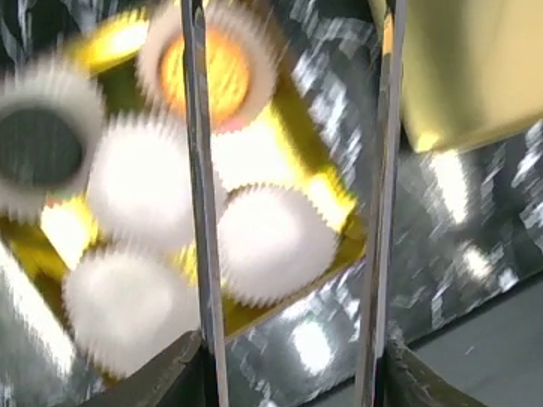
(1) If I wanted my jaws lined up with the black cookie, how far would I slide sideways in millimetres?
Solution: Left: 139 mm
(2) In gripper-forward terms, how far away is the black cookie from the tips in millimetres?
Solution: Approx. 163 mm
